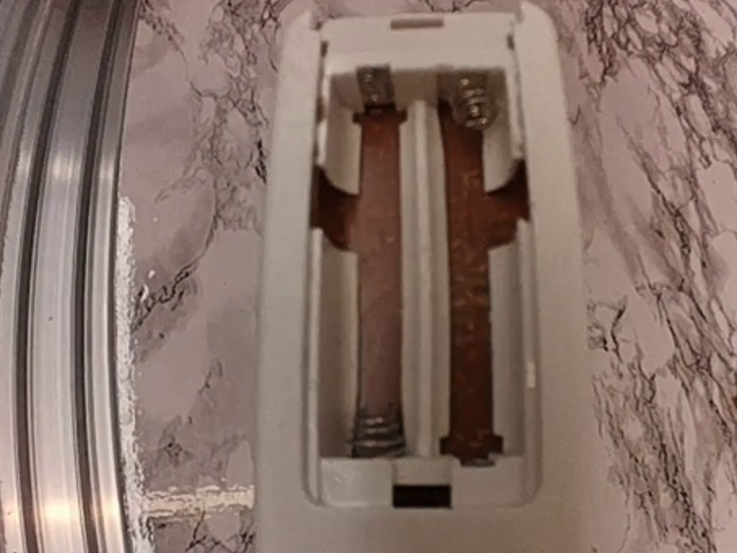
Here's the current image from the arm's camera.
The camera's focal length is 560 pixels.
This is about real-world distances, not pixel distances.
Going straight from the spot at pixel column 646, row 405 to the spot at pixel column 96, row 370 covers 263 mm.
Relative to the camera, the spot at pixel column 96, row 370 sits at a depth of 221 mm.
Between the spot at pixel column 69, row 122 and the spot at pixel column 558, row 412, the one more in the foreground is the spot at pixel column 558, row 412.
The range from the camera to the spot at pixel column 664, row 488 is 241 mm.
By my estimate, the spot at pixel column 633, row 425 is 251 mm from the camera.
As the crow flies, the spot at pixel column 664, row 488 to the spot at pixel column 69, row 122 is 361 mm.
